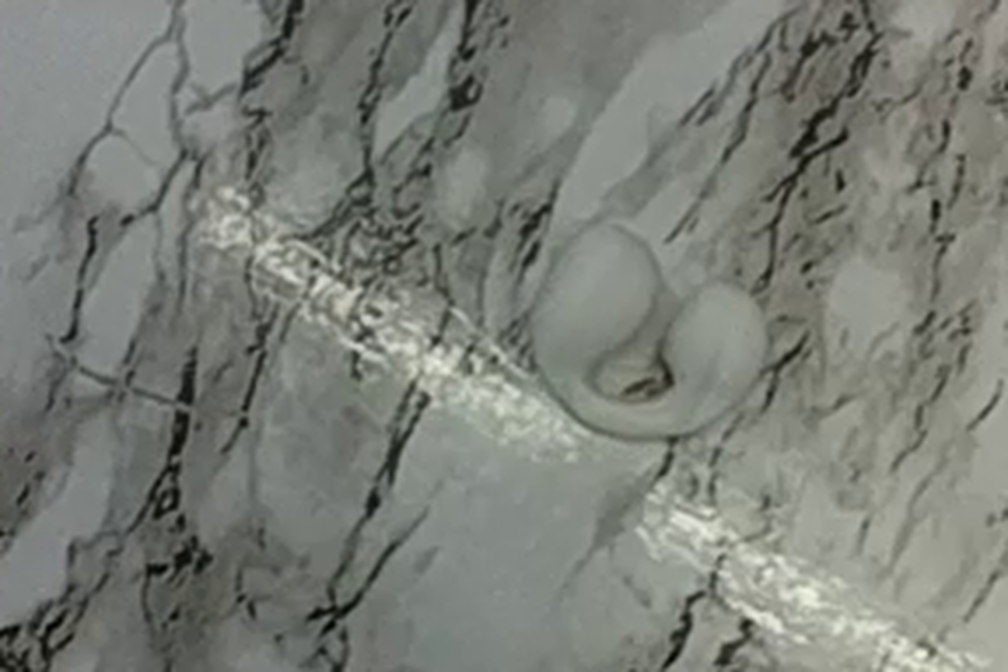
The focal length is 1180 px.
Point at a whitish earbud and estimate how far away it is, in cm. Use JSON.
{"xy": [638, 362], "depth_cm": 14.3}
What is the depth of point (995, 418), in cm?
14.7
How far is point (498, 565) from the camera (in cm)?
14.0
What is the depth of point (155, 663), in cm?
13.6
